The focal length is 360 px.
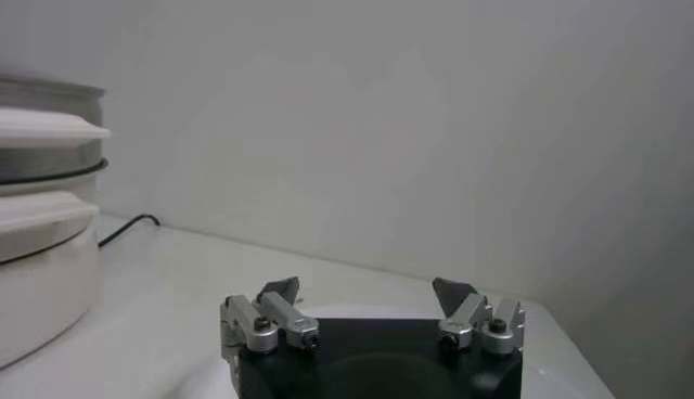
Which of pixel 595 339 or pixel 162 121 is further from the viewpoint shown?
pixel 162 121

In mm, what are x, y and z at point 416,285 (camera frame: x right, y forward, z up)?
(100, 541, -129)

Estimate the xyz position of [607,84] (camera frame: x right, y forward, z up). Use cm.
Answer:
(34.2, 46.8, 15.6)

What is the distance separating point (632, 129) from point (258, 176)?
1.792 ft

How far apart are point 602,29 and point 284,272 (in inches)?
21.23

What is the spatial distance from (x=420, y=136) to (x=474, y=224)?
15.7 centimetres

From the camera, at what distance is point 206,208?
2.023ft

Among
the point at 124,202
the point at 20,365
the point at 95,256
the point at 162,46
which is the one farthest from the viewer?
the point at 124,202

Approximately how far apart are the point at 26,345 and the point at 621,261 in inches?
27.19

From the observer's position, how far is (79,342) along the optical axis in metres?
0.318

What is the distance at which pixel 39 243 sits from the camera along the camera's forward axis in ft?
0.896

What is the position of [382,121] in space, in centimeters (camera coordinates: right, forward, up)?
(4.7, 53.2, 11.8)

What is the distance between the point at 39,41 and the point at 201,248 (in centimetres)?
49.3

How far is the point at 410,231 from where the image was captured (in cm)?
55.7

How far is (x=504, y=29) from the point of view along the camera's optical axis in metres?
0.476

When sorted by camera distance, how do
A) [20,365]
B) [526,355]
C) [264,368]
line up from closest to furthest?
1. [264,368]
2. [20,365]
3. [526,355]

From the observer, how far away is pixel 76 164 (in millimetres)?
288

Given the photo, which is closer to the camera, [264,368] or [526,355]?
[264,368]

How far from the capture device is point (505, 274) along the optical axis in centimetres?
54.4

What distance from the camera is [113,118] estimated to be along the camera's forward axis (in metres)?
0.631

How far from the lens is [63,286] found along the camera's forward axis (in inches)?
11.98

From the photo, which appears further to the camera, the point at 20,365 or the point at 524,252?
the point at 524,252

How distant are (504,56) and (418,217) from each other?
25.6cm
